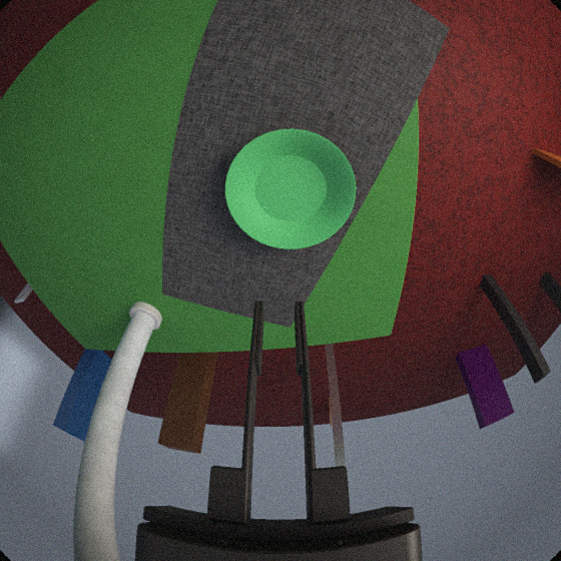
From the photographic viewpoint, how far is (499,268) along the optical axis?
1453 mm

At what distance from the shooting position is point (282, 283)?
0.48m

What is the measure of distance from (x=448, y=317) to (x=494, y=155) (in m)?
1.45

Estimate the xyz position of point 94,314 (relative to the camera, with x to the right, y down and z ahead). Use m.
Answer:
(-0.569, 0.103, 0.585)

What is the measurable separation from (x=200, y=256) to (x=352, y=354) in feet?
6.82

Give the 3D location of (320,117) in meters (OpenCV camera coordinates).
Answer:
(0.055, -0.225, 0.280)

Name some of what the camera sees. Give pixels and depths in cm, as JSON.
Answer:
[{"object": "plate", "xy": [291, 188], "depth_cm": 35.1}]

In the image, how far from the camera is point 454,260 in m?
1.43

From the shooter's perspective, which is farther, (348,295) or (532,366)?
(532,366)

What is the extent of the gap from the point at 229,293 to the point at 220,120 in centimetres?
33.6

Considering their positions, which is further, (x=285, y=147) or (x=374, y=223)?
(x=374, y=223)

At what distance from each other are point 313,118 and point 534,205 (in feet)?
6.75

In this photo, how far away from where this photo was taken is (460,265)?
145.7 centimetres

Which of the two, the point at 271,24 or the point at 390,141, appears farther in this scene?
the point at 390,141

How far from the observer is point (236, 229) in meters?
0.41

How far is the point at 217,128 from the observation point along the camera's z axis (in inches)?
11.47

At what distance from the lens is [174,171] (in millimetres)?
332

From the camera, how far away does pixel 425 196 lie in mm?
1151
